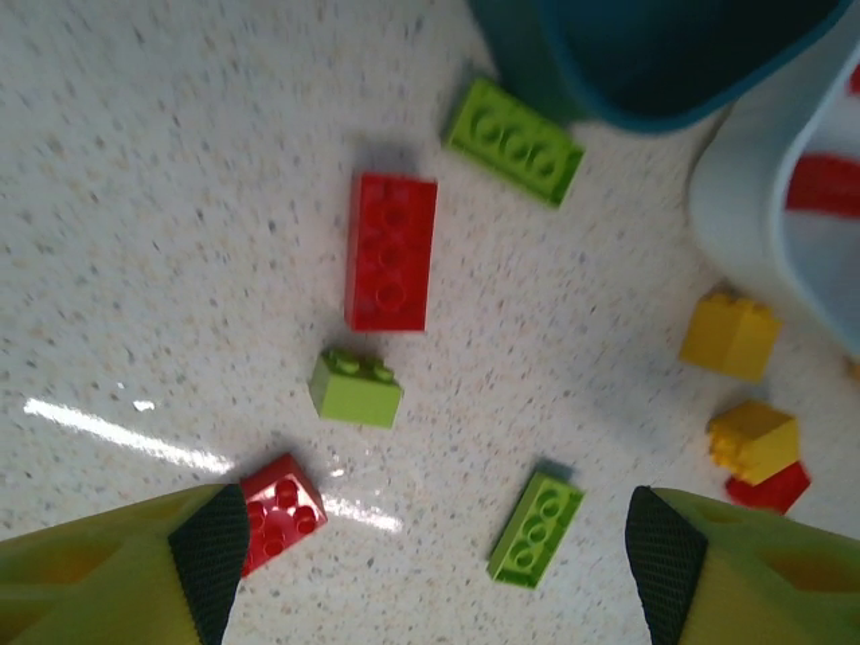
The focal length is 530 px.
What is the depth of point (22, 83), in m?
0.179
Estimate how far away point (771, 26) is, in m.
0.228
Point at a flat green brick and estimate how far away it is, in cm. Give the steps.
Location: (534, 526)
Endpoints: (508, 582), (561, 479)
Apparent size = sqrt((561 - 508)^2 + (582 - 479)^2) = 116 px
Actual size: about 6.6 cm
Distance from the camera = focal length * actual size / apparent size = 530 * 6.6 / 116 = 30.2 cm
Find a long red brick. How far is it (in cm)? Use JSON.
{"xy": [390, 251], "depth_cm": 21.4}
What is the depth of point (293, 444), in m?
0.240
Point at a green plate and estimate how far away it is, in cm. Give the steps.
Location: (515, 140)
Endpoints: (497, 173), (534, 111)
Apparent size = sqrt((534 - 497)^2 + (173 - 111)^2) = 72 px
Actual size: about 3.1 cm
Distance from the camera = focal length * actual size / apparent size = 530 * 3.1 / 72 = 22.8 cm
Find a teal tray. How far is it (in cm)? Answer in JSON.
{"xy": [647, 54], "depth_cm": 25.6}
